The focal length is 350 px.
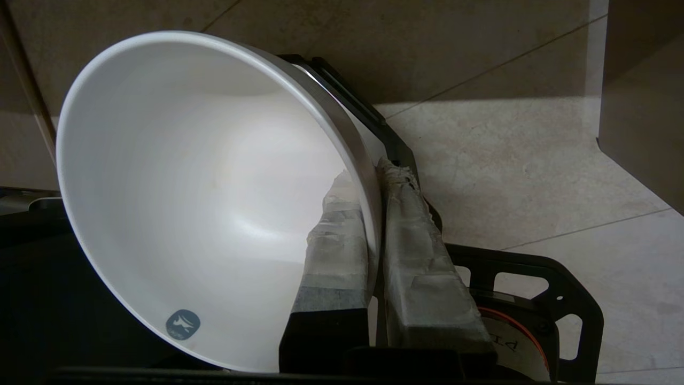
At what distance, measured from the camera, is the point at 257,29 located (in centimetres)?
65.9

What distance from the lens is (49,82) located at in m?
0.885

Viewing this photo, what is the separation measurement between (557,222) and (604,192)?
88 millimetres

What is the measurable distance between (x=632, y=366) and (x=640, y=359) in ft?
0.070

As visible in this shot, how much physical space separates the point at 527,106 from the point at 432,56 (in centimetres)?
17.8

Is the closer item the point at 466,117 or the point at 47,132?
the point at 466,117

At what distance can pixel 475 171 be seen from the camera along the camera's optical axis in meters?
0.636

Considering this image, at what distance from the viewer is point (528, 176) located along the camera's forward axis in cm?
61.0

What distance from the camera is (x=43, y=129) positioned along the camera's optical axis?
0.936 metres

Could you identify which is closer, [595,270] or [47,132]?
[595,270]

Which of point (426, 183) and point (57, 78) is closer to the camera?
point (426, 183)

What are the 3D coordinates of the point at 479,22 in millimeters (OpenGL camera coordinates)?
(217, 274, -545)

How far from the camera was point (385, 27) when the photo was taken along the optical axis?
59.3cm

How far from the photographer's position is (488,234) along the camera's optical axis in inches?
26.56

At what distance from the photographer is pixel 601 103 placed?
1.606 ft

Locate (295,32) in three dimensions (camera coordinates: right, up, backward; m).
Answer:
(-0.091, 0.303, -0.641)

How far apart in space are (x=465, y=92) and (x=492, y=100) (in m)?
0.047

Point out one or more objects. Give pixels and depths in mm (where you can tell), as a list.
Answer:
- small plain white round bowl (203,187)
- pale tiled floor (513,176): 618 mm
- small grey-blue round sticker (182,324)
